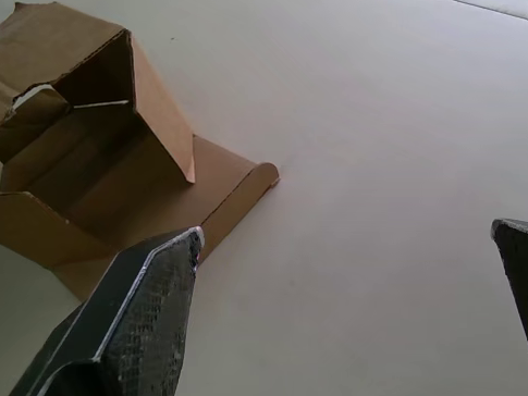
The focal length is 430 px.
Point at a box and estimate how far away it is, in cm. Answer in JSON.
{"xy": [89, 164], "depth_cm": 23.7}
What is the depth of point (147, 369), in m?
0.068
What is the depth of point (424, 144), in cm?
19.5
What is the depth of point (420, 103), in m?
0.211
